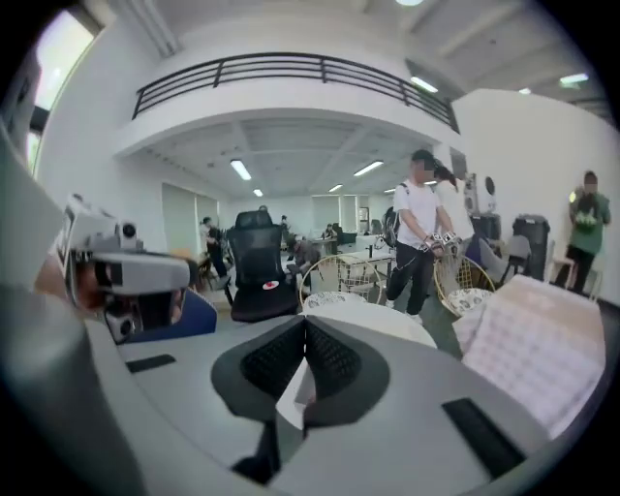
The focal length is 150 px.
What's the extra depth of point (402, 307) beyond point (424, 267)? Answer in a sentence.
From the viewpoint, point (402, 307) is farther than point (424, 267) by approximately 0.4 m.
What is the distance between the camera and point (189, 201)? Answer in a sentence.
In camera coordinates, point (189, 201) has a depth of 3.4 m.
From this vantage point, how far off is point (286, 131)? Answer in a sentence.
The camera is separated from point (286, 131) by 2.1 m.
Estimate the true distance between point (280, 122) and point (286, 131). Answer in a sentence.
In the real scene, point (280, 122) and point (286, 131) are separated by 0.3 m, point to point.
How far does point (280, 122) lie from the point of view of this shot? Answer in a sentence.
The camera is separated from point (280, 122) by 1.9 m.
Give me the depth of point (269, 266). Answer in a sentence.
The camera sees point (269, 266) at a depth of 1.4 m.
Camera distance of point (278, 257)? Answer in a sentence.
From the lens, point (278, 257) is about 1.4 m away.
